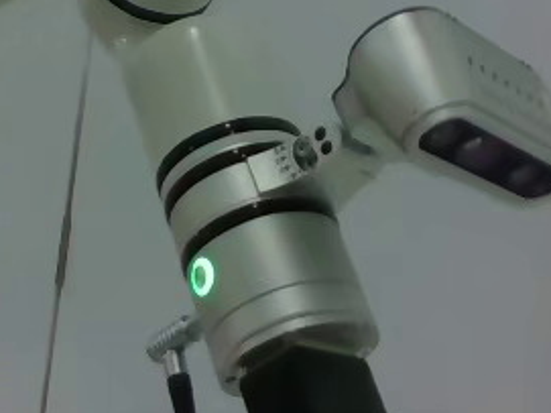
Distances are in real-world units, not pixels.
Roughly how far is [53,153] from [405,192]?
0.773 feet

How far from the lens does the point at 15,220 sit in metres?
0.755

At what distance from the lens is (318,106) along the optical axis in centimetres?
80.4

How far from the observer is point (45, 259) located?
0.763 metres

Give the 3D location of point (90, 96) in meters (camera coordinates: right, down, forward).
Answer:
(-0.115, -0.069, 0.761)

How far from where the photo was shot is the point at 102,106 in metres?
0.763

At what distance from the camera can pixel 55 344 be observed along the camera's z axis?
0.769 meters

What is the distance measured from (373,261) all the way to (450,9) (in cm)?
17.4

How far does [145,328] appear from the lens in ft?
2.575

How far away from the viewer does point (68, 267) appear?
0.766 metres

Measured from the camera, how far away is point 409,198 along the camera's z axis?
830 mm

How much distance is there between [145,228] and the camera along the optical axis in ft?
2.555

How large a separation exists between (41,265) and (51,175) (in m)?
0.057

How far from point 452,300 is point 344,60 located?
0.584 feet

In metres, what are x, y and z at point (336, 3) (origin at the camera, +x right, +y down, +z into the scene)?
(0.039, -0.132, 0.802)

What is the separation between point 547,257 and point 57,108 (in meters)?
0.349

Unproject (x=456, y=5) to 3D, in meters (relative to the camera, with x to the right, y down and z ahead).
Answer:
(0.118, -0.133, 0.827)
